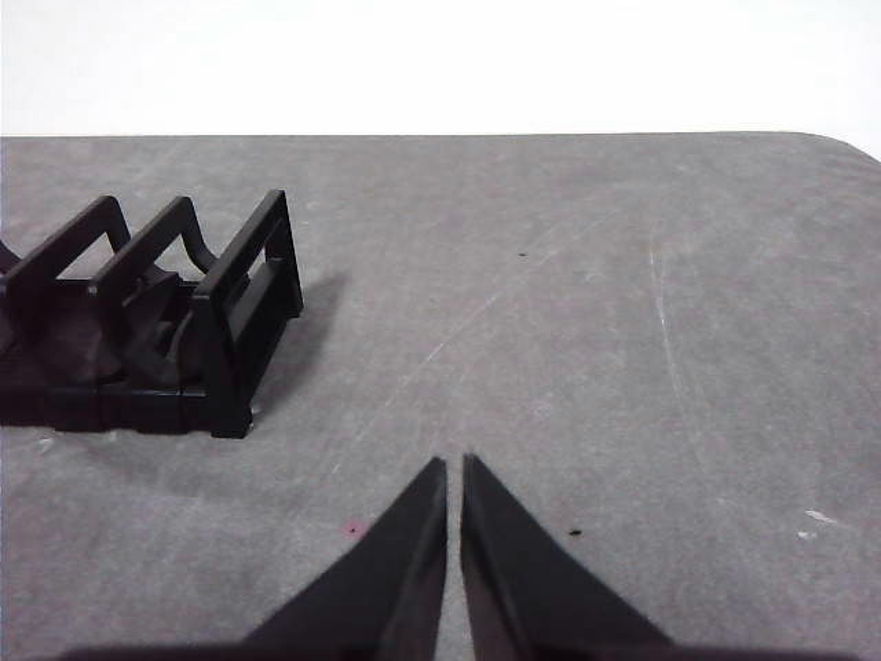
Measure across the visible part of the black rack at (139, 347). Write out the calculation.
Physical span ≈ 10.4 cm
Edge pixels: (151, 221), (151, 431)
Span in the image = 431 - 221 = 210 px
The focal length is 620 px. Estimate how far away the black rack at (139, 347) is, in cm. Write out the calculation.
Depth = focal length × physical span / span in the image = 620 × 10.4 / 210 = 30.7 cm
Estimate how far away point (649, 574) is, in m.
0.234
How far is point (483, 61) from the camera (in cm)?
63.7
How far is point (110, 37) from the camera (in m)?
0.624
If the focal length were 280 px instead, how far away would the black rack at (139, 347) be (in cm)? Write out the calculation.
Depth = focal length × physical span / span in the image = 280 × 10.4 / 210 = 13.9 cm
